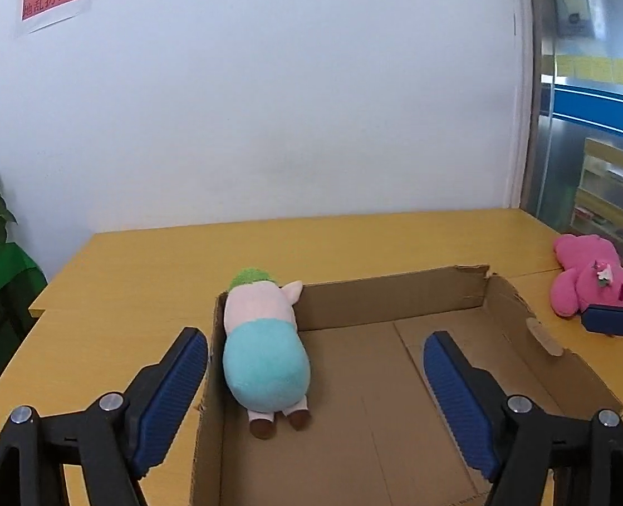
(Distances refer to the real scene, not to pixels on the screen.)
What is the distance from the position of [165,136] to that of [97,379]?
0.629 meters

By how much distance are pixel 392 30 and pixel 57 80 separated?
3.024ft

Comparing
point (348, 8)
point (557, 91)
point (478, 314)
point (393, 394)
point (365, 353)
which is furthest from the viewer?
point (557, 91)

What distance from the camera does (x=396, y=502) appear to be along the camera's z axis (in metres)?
0.266

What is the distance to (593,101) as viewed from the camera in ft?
2.140

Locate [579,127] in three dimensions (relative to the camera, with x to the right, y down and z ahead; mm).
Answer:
(802, -366, 738)

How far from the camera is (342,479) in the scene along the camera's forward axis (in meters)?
0.295

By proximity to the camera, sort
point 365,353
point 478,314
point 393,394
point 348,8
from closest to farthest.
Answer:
point 393,394
point 365,353
point 478,314
point 348,8

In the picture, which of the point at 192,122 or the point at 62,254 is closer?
the point at 192,122

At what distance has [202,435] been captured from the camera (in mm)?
265

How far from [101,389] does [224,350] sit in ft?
0.710

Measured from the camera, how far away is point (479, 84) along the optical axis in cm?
82.7

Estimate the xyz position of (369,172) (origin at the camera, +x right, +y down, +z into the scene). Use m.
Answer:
(0.160, -0.221, 0.918)

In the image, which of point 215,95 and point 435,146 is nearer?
point 215,95

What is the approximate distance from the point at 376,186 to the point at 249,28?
0.551 m

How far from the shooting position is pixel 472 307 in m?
0.544

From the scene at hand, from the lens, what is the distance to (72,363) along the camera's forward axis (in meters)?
0.423

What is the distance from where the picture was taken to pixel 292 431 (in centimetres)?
35.1

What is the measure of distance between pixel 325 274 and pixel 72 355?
0.497 meters

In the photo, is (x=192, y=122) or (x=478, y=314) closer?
(x=478, y=314)

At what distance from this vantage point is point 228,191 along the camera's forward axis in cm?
89.1

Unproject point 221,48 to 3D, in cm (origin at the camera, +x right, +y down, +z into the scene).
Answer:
(-22.2, -49.9, 71.2)

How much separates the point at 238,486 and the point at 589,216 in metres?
1.075
